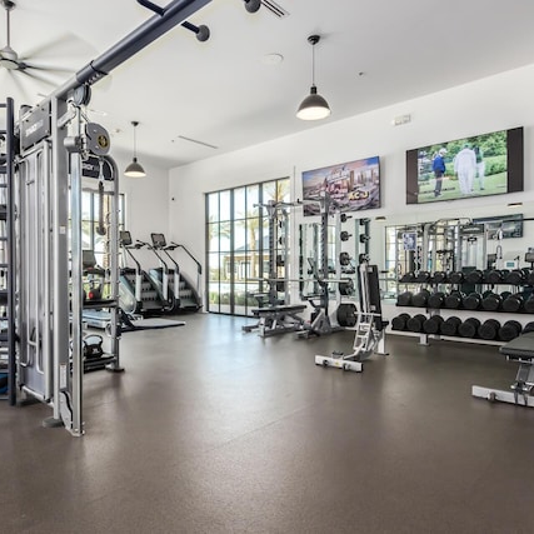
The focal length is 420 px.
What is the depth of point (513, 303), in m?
5.42
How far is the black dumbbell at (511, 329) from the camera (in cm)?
549.0
